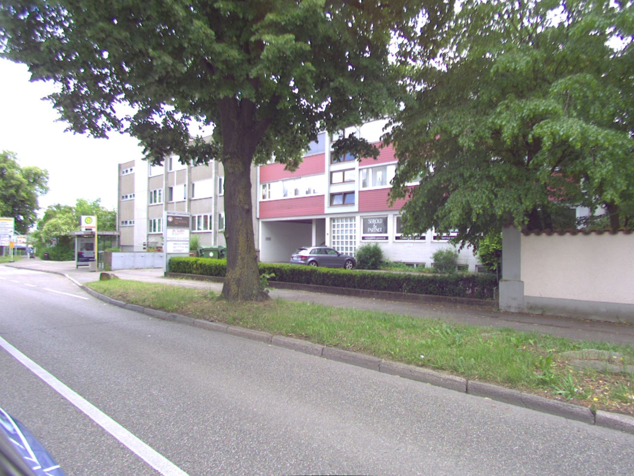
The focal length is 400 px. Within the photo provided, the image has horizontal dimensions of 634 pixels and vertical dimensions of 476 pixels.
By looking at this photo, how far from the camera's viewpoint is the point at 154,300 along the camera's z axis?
10.2 meters

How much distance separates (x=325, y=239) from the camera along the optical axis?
1138 inches

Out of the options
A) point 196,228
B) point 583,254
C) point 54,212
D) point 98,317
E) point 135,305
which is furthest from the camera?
point 54,212

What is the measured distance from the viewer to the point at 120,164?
52969 millimetres

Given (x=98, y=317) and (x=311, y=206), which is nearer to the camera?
(x=98, y=317)

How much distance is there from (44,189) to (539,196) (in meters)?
68.7

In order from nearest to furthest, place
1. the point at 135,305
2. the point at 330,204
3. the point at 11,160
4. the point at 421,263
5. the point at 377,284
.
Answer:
the point at 135,305, the point at 377,284, the point at 421,263, the point at 330,204, the point at 11,160

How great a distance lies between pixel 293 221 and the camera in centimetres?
3200

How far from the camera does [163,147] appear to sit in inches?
412

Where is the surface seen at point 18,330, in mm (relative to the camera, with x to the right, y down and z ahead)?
(-5536, 1664, 7572)

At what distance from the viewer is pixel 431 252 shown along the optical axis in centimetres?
2309

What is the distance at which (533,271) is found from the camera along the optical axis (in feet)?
27.2

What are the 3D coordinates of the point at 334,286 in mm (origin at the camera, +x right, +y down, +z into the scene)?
(584, 1511, 12762)

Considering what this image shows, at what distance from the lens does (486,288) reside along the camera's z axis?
9353 mm

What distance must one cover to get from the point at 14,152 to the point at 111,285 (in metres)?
56.8

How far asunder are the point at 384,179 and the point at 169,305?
62.5 feet

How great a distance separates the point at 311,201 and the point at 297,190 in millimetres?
2290

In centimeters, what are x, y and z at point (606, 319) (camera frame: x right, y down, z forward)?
(559, 153, 743)

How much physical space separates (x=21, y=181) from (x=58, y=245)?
43.4 feet

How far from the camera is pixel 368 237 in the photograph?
26.2 meters

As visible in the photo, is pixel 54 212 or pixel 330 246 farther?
pixel 54 212

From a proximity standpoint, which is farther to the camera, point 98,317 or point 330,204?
point 330,204

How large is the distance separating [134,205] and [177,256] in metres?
33.1
